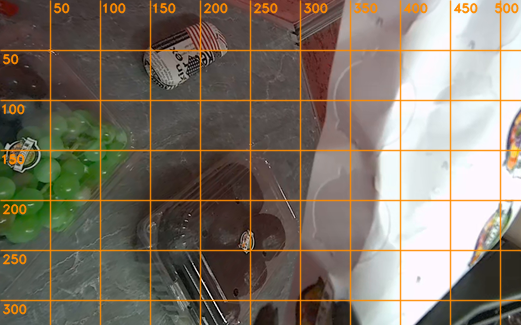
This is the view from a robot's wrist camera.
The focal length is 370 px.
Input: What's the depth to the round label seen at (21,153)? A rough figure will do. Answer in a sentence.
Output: I'd say 30 cm.
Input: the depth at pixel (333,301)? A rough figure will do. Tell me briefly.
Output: Roughly 9 cm from the viewpoint.
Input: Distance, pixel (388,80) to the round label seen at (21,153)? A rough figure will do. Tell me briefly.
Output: Estimated: 30 cm.
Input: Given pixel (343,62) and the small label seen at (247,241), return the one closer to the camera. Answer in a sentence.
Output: Pixel (343,62) sits closer.
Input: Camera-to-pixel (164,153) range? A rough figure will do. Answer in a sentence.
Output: It's roughly 51 cm from the lens.
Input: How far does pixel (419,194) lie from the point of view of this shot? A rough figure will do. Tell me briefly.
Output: 9 cm.
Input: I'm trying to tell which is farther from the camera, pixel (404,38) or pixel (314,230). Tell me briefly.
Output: Pixel (314,230).
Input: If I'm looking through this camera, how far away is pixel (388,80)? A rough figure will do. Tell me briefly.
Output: Close to 8 cm.
